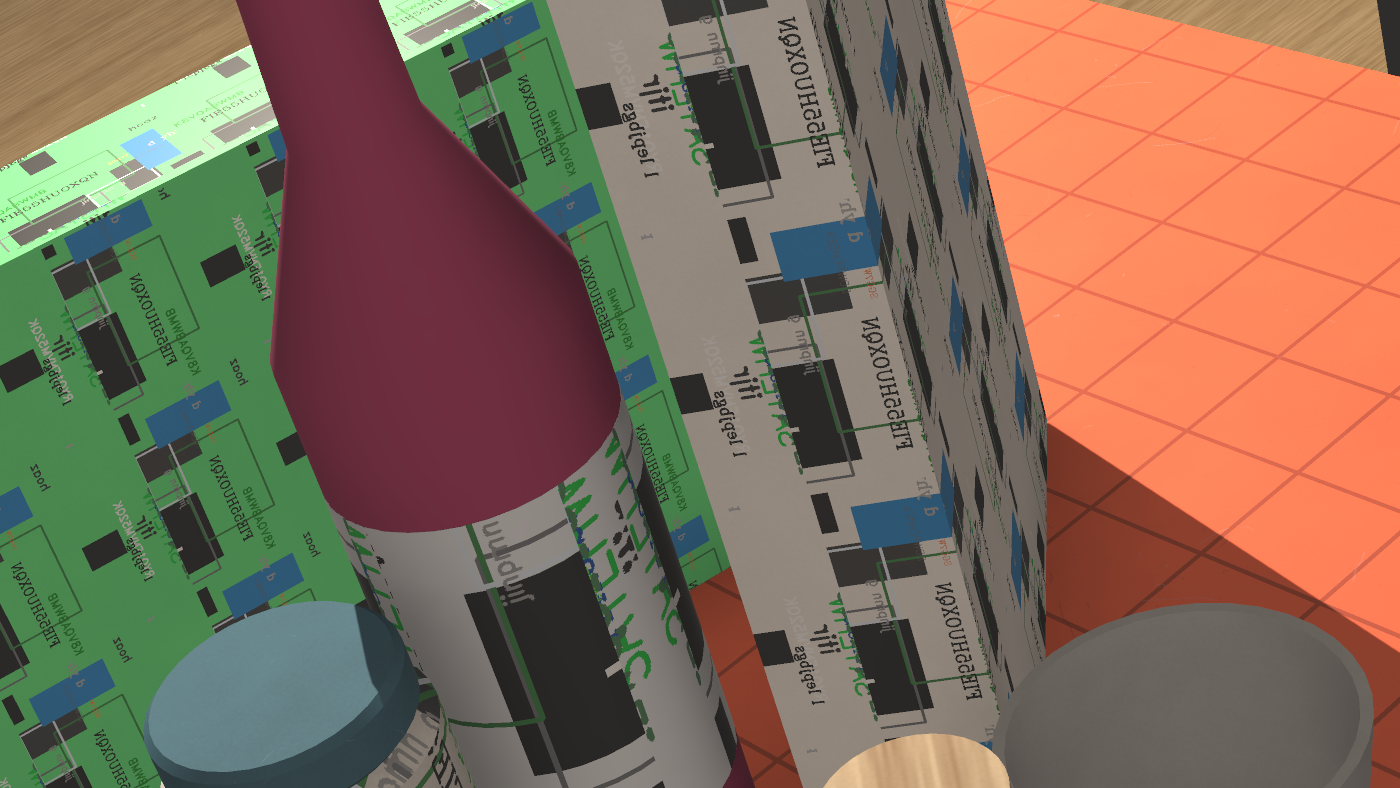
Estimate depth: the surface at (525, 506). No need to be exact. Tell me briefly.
About 679 millimetres from the camera.

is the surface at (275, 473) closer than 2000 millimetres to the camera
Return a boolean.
True

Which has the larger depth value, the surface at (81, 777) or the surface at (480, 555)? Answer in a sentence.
That's the surface at (81, 777).

